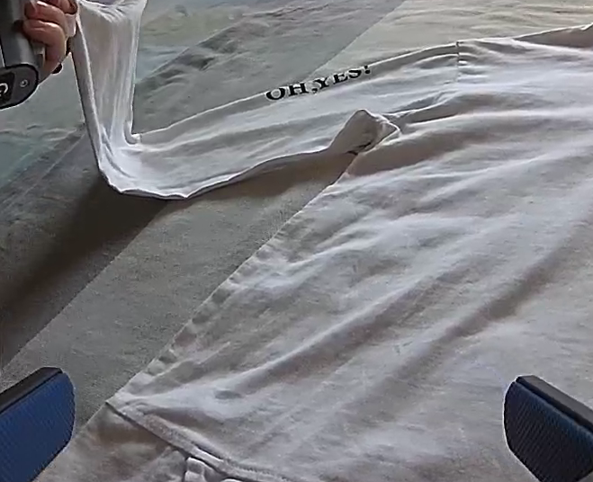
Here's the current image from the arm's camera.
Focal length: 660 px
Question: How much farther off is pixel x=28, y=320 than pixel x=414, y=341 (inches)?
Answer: 4.5 in.

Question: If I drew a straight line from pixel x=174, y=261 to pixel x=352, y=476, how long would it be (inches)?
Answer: 8.2 in.

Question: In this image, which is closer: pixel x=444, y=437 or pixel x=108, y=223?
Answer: Pixel x=444, y=437.

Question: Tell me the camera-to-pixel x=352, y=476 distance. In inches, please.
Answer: 10.0 in.

